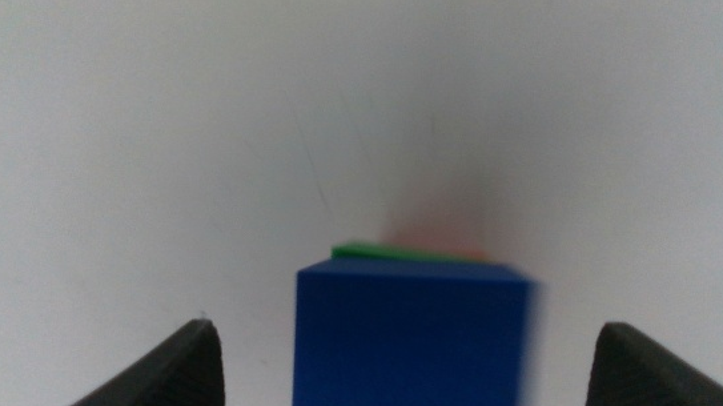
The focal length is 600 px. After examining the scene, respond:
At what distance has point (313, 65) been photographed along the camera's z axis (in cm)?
27.8

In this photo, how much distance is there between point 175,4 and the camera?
28.1 centimetres

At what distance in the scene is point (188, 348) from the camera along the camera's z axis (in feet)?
0.34

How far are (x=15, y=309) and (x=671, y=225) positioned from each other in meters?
0.30

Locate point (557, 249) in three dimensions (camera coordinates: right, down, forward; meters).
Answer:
(0.087, 0.021, 0.268)

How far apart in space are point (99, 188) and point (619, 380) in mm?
246

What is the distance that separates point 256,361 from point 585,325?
0.487 ft

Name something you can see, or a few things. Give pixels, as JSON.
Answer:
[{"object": "green cube", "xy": [384, 250]}, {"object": "blue cube", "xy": [410, 358]}]

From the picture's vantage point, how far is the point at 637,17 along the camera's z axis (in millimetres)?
269

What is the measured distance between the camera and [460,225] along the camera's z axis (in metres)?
0.27

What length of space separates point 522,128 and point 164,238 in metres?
0.17

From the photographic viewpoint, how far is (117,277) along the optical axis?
27.9 centimetres

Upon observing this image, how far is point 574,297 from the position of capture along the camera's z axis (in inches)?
10.50

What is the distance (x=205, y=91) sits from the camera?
28.0cm

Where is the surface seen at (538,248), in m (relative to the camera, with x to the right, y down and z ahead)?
(0.079, 0.020, 0.269)
